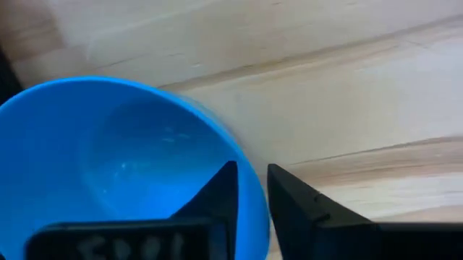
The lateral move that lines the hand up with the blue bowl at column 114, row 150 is 75 millimetres to the left.
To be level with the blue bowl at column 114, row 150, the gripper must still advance 19 millimetres.
